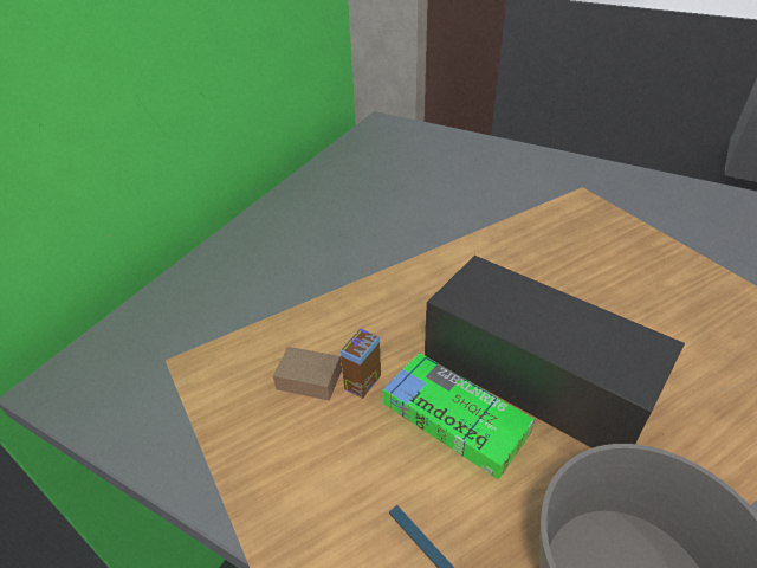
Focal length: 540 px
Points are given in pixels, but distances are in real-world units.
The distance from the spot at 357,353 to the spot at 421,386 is 6.9 centimeters.
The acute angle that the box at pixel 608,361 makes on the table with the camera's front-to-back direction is 50°.
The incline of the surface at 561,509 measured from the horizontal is 81°.
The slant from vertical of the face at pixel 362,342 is 89°.
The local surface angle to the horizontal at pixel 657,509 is 81°.
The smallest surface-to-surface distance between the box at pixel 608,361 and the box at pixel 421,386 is 1.5 centimeters.
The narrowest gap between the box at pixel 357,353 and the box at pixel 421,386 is 2.0 centimeters.
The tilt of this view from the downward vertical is 49°.
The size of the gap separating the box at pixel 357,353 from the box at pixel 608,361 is 5.1 centimeters.
